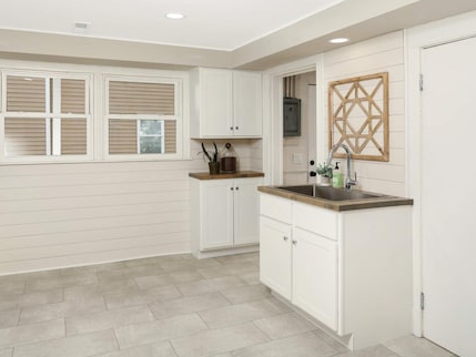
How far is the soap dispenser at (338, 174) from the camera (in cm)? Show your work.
Opposite edges: (337, 161), (337, 187)
Real span ≈ 21.6 cm
Apparent span = 187 - 161 = 26 px
Focal length ≈ 430 px
Depth = focal length * real span / apparent span = 430 * 21.6 / 26 = 357.2 cm
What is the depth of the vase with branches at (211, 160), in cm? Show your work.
Opposite edges: (213, 143), (218, 174)
Real span ≈ 37.2 cm
Apparent span = sqrt((218 - 213)^2 + (174 - 143)^2) = 31 px
Depth = focal length * real span / apparent span = 430 * 37.2 / 31 = 516.0 cm
